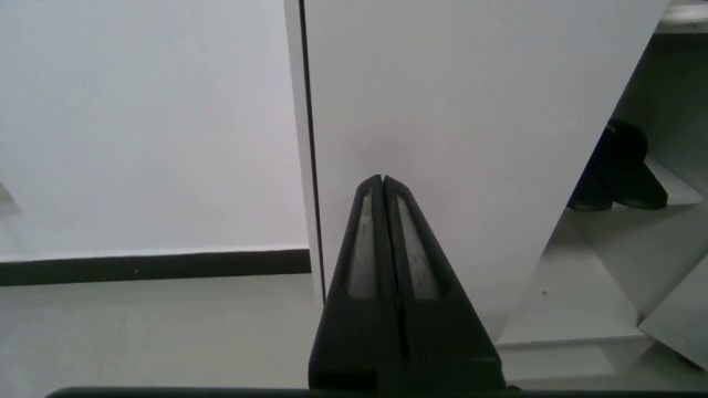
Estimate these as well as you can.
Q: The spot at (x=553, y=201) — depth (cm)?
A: Somewhere near 35.3 cm.
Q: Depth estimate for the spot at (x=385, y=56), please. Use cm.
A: 24.4 cm or so.
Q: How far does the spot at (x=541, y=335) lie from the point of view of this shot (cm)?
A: 55.8 cm from the camera.
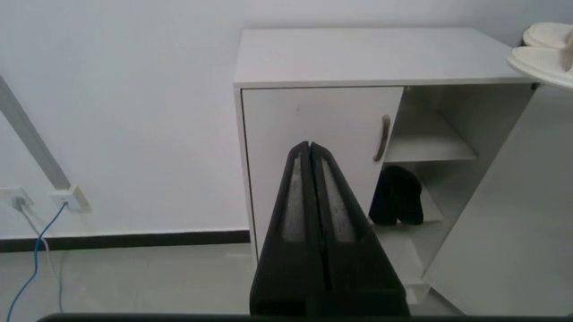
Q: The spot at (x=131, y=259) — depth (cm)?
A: Somewhere near 106.1 cm.
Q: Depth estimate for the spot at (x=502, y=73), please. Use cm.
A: 45.3 cm or so.
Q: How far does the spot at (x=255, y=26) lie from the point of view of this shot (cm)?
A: 63.5 cm from the camera.
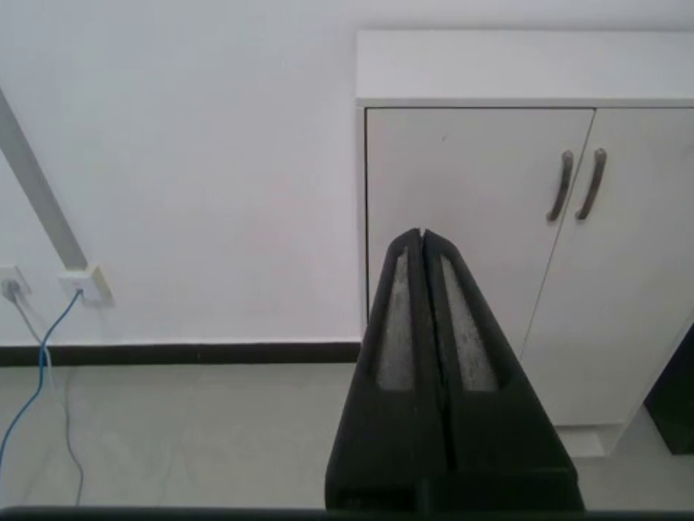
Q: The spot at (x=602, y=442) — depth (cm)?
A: Somewhere near 97.6 cm.
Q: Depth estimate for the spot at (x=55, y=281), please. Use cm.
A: 105.0 cm or so.
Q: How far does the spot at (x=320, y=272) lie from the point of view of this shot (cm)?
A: 101.9 cm from the camera.
